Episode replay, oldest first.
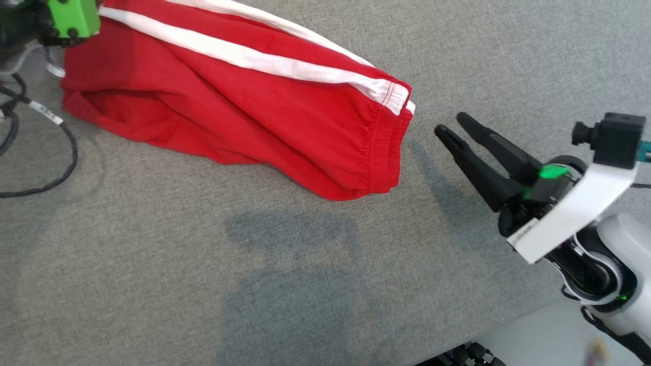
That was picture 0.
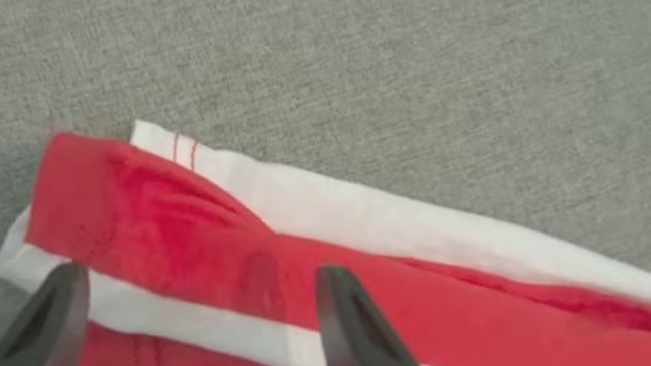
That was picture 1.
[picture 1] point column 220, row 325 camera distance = 11.8 cm
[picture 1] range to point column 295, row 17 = 16.3 cm
